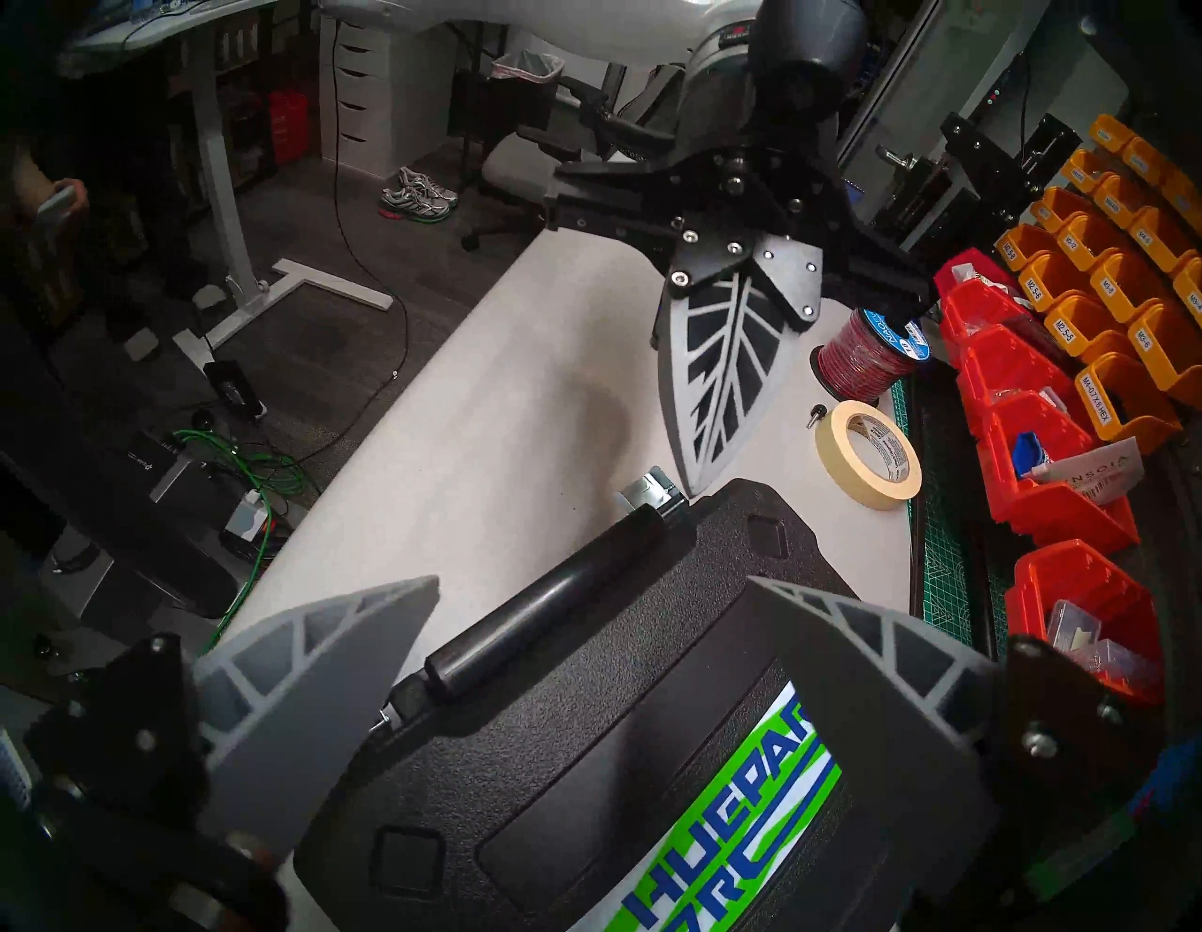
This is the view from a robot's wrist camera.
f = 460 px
<question>How wide is the handle @ 553,596 where the fingers would close on it? Tell me briefly.</question>
<answer>Around 1.9cm across.</answer>
<question>How long is the handle @ 553,596 at its longest point? Answer in a sentence.</question>
<answer>I'd say 11.5cm.</answer>
